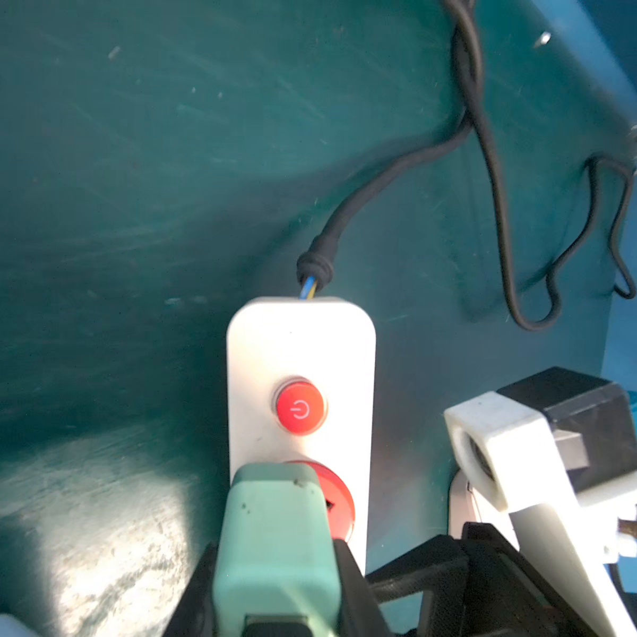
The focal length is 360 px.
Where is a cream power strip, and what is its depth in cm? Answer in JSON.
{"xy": [299, 343], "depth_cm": 10.7}
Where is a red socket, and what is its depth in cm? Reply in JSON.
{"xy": [343, 504], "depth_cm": 10.7}
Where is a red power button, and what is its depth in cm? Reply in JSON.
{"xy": [299, 405], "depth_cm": 10.5}
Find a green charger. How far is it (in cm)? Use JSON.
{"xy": [274, 512], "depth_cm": 8.3}
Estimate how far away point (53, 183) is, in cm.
9.6
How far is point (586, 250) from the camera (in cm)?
38.7
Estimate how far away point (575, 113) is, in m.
0.31
